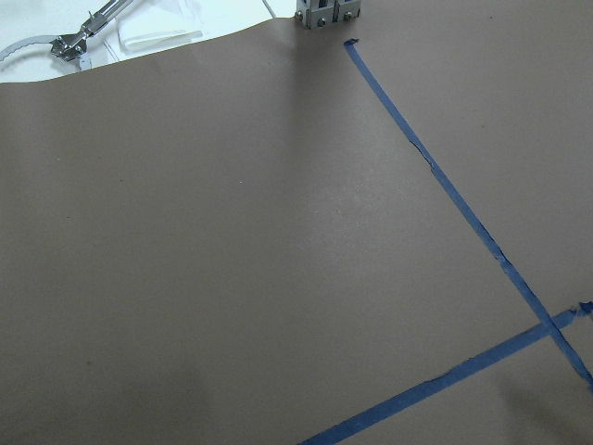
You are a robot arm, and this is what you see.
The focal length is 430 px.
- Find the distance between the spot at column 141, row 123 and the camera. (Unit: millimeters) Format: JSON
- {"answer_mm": 406}
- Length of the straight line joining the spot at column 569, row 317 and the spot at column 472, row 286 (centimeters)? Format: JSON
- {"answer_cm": 8}
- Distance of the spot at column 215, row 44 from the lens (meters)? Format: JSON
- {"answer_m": 0.46}
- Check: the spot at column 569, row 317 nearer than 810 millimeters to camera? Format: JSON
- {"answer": true}
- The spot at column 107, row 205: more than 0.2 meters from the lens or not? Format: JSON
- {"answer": true}
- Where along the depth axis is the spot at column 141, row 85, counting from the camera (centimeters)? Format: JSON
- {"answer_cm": 43}
